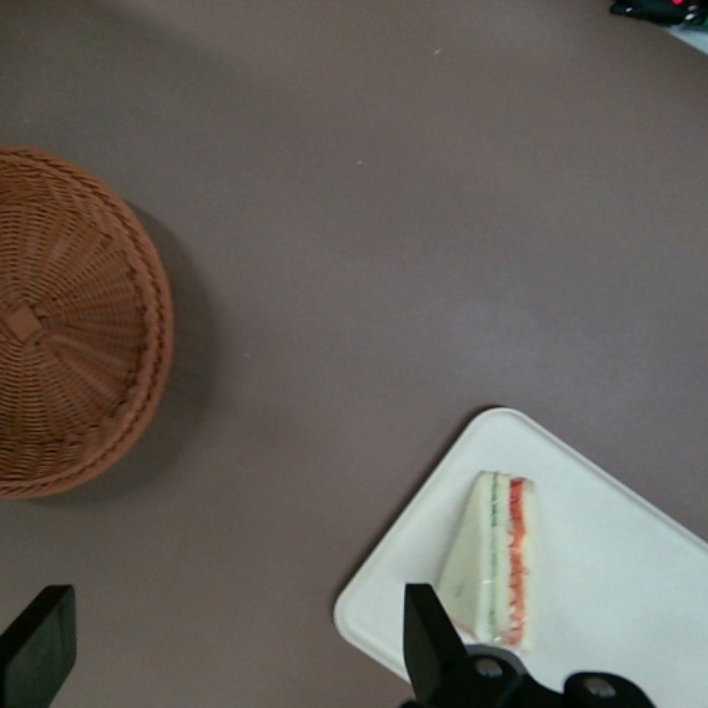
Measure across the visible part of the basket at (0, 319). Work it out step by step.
True size ≈ 28.9 cm
Edges: (8, 148), (8, 497)
Size in pixels = 497 - 148 = 349 px
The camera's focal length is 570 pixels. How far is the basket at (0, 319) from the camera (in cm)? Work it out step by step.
Depth = focal length × true size / size in pixels = 570 × 28.9 / 349 = 47.2 cm
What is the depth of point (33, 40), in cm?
49.9
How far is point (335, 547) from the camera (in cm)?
53.0
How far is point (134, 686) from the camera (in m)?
0.553
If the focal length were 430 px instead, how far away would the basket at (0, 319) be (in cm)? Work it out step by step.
Depth = focal length × true size / size in pixels = 430 × 28.9 / 349 = 35.6 cm
